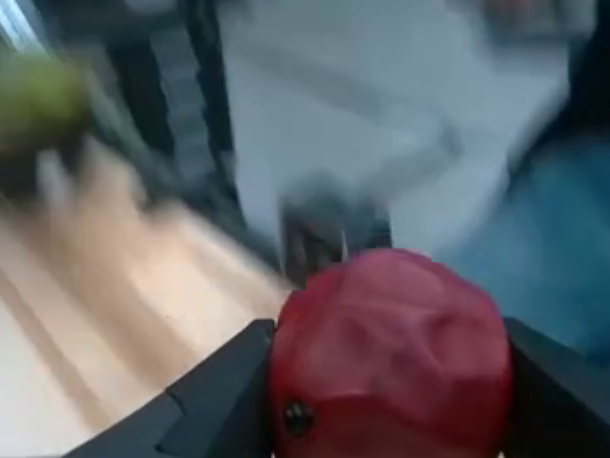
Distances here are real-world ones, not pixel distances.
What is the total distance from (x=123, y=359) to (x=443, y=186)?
5.279 ft

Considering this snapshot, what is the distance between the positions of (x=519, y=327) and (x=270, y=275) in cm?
19.7

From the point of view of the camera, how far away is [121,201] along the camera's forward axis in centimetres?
35.2

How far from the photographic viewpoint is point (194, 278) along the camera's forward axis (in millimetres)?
291

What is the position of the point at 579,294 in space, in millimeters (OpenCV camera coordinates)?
(247, 59, 493)

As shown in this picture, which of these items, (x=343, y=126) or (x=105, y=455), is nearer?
(x=105, y=455)

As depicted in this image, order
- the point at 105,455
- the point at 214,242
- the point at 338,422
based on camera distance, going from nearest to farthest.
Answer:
the point at 105,455
the point at 338,422
the point at 214,242

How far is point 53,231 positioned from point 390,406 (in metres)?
0.296

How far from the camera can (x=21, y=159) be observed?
32.9 cm

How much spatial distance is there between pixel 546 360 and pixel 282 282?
207mm

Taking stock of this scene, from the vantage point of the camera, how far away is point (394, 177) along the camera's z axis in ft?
5.959

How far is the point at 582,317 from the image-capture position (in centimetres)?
48.9

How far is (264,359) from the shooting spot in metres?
0.088

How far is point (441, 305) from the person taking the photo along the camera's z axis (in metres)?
0.088

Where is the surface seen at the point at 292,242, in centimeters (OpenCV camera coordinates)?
(-0.5, 0.6, 25.4)

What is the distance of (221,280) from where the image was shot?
0.289 m

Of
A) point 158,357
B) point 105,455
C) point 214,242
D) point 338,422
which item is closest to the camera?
point 105,455

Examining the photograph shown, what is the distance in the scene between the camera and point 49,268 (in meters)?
0.305

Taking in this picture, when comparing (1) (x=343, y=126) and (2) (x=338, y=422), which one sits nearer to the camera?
(2) (x=338, y=422)

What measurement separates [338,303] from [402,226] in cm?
154.6

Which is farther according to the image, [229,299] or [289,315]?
[229,299]

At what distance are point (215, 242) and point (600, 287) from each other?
363 millimetres

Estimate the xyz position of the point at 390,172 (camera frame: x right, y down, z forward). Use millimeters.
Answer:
(282, -184, 1846)
